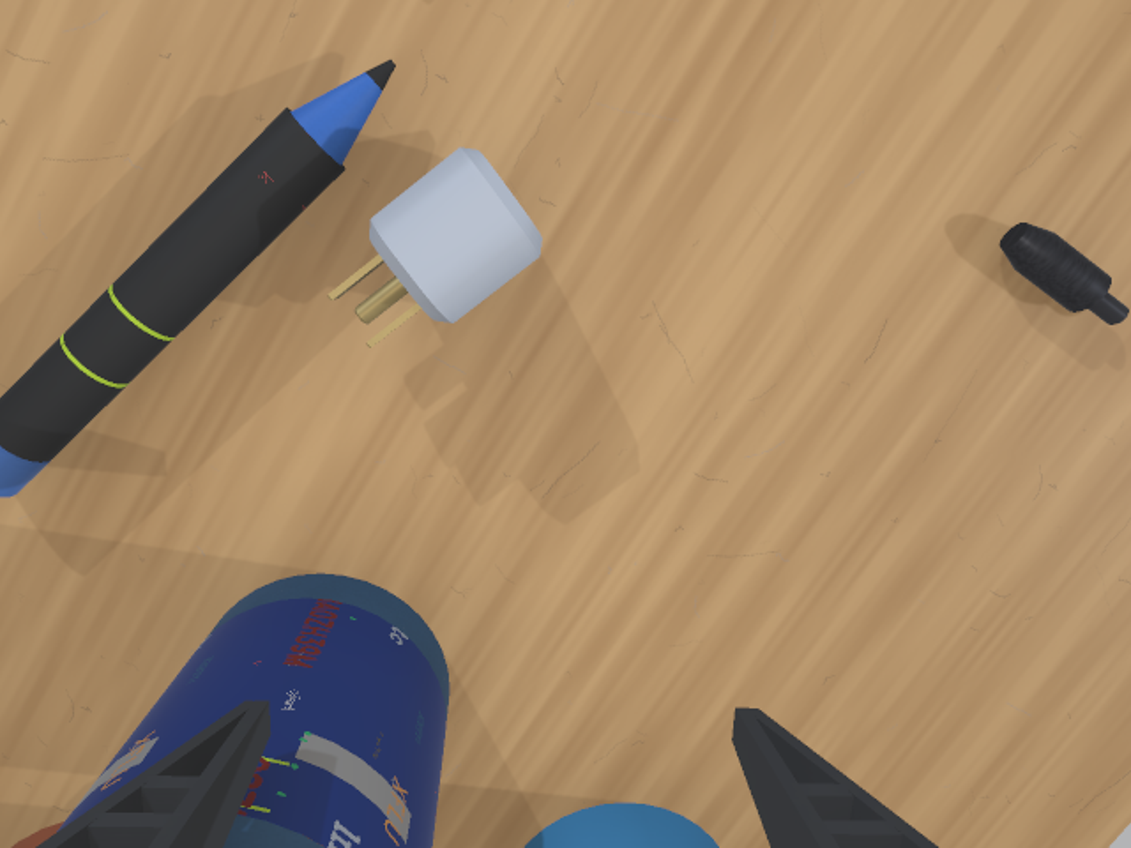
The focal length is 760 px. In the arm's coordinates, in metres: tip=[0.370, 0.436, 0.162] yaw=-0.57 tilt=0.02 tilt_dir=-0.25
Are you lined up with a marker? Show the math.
Marker: at (166, 288)
Going straight down, the gripper lands at: (502, 544)
Error right in the picture ≈ -0.076 m
Error up in the picture ≈ 0.065 m
Picture right, in the arm's axes = (cos(yaw), sin(yaw)) = (cos(-0.57), sin(-0.57)) = (0.842, -0.540)
Picture up, in the arm's axes = (-sin(yaw), cos(yaw)) = (0.540, 0.842)
Move = error right × picture right + error up × picture up = -0.076 × (0.842, -0.540) + 0.065 × (0.540, 0.842) = (-0.029, 0.096) m
New position = tip + move = (0.370, 0.436) + (-0.029, 0.096) = (0.341, 0.532) m
Length of the move = √((-0.029)² + 0.096²) = 0.100 m
Lined up (within 0.02 m)? 0.100 ≥ 0.02, so no
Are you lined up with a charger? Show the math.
Charger: at (446, 242)
Going straight down, the gripper lands at: (502, 544)
Error right in the picture ≈ -0.014 m
Error up in the picture ≈ 0.077 m
Picture right, in the arm's axes = (cos(yaw), sin(yaw)) = (cos(-0.57), sin(-0.57)) = (0.842, -0.540)
Picture up, in the arm's axes = (-sin(yaw), cos(yaw)) = (0.540, 0.842)
Move = error right × picture right + error up × picture up = -0.014 × (0.842, -0.540) + 0.077 × (0.540, 0.842) = (0.030, 0.072) m
New position = tip + move = (0.370, 0.436) + (0.030, 0.072) = (0.400, 0.508) m
Length of the move = √(0.030² + 0.072²) = 0.078 m
Lined up (within 0.02 m)? 0.078 ≥ 0.02, so no
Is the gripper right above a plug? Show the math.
Plug: at (1061, 272)
Going straight down, the gripper lands at: (502, 544)
Error right in the picture ≈ 0.131 m
Error up in the picture ≈ 0.076 m
Picture right, in the arm's axes = (cos(yaw), sin(yaw)) = (cos(-0.57), sin(-0.57)) = (0.842, -0.540)
Picture up, in the arm's axes = (-sin(yaw), cos(yaw)) = (0.540, 0.842)
Move = error right × picture right + error up × picture up = 0.131 × (0.842, -0.540) + 0.076 × (0.540, 0.842) = (0.151, -0.007) m
New position = tip + move = (0.370, 0.436) + (0.151, -0.007) = (0.521, 0.429) m
Length of the move = √(0.151² + (-0.007)²) = 0.151 m
Lined up (within 0.02 m)? 0.151 ≥ 0.02, so no
